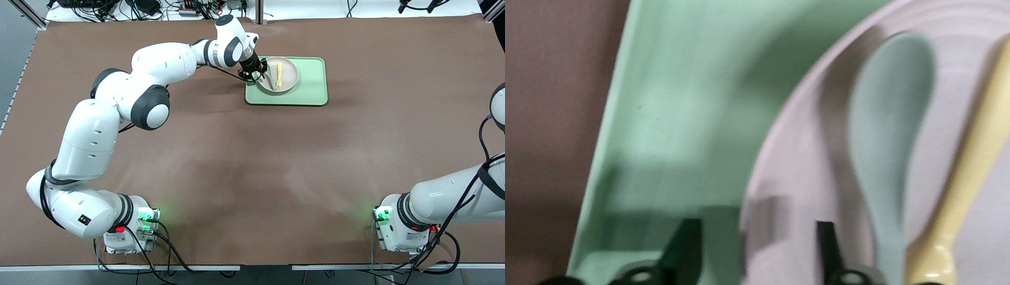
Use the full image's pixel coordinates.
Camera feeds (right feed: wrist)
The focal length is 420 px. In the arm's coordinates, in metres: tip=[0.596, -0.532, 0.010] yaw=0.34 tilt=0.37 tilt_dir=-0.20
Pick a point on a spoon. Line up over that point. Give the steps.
Spoon: at (889, 128)
Spot straight below the gripper: (758, 259)
Offset right in the image ~ 0.050 m
Offset up in the image ~ 0.050 m
Image right, in the arm's axes = (cos(yaw), sin(yaw)) = (cos(0.34), sin(0.34)) = (0.943, 0.333)
Image up, in the arm's axes = (-sin(yaw), cos(yaw)) = (-0.333, 0.943)
Move = offset right * image right + offset up * image up = 0.050 * (0.943, 0.333) + 0.050 * (-0.333, 0.943) = (0.030, 0.064) m
Goal = tip + move = (0.596, -0.532) + (0.030, 0.064) = (0.626, -0.468) m
Distance to move = sqrt(0.030**2 + 0.064**2) = 0.071 m
Lined up before the move (within 0.02 m)? 0.071 >= 0.02, so no
